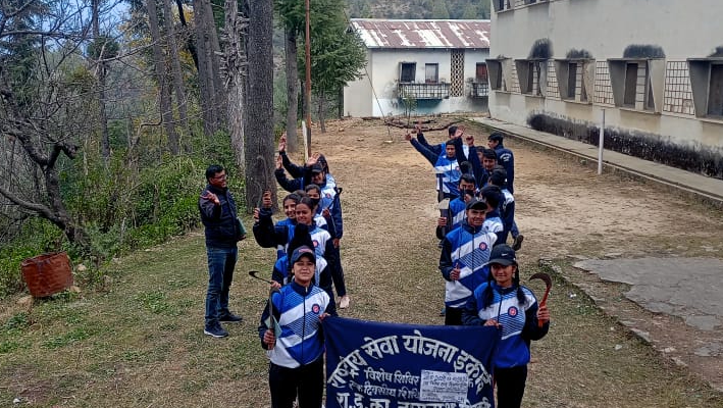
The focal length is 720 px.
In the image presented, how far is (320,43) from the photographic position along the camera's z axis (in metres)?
25.0

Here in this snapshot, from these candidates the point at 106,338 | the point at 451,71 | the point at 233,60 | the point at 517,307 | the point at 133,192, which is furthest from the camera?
the point at 451,71

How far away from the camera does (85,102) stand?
1183cm

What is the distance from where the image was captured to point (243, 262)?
34.8ft

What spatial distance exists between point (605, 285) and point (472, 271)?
371 centimetres

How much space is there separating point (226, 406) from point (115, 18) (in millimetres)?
9254

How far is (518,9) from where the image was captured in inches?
1044

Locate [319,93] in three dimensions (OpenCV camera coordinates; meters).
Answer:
(-1.58, -4.21, 27.66)

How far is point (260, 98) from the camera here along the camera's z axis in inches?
533

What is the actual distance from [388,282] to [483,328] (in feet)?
16.2

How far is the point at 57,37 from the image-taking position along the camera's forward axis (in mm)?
7967

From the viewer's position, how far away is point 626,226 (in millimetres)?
12048

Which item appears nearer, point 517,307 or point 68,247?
point 517,307

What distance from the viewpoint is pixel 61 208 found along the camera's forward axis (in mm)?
10767

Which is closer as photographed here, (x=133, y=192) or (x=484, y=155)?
(x=484, y=155)

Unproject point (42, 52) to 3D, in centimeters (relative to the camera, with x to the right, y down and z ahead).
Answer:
(-436, -207, 1005)

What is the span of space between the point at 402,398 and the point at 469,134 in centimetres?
2277

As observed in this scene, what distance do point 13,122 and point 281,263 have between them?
5.60 meters

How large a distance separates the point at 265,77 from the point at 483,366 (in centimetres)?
980

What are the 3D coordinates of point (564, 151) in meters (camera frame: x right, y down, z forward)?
(5.68, -1.47, 20.15)

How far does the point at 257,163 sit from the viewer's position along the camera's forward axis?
13.6 m

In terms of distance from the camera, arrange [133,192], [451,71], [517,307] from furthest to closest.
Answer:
[451,71]
[133,192]
[517,307]

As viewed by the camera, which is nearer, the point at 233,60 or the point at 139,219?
the point at 139,219
